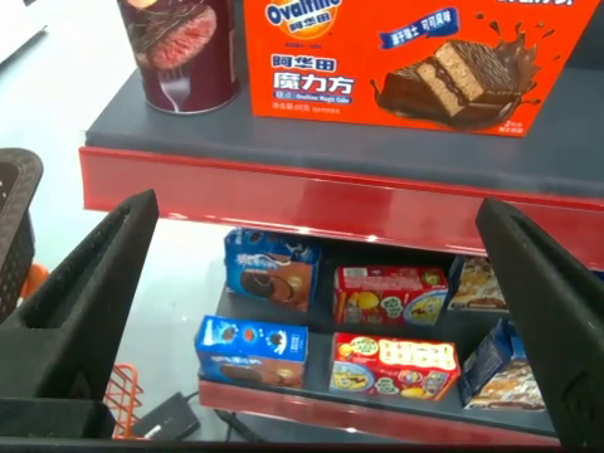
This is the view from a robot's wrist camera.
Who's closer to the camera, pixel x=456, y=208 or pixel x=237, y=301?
pixel x=456, y=208

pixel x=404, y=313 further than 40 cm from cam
Yes.

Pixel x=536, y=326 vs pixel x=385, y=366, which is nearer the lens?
pixel x=536, y=326

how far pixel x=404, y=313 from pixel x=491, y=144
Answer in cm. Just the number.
36

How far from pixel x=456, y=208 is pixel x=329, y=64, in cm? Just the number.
11

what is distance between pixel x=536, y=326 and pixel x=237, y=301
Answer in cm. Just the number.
54

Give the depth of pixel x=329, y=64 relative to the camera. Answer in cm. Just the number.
24

